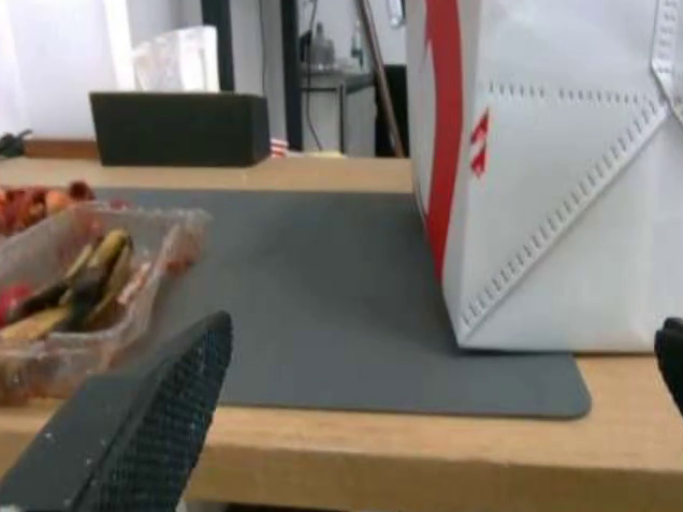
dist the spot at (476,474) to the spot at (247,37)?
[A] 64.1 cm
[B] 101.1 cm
B
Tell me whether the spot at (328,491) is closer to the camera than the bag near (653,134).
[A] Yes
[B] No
A
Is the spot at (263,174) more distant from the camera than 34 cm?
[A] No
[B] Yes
B
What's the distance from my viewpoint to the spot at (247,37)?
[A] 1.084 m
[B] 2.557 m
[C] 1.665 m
A
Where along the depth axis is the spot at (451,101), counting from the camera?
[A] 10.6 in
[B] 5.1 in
A
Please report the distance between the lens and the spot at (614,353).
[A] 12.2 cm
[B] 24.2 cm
B
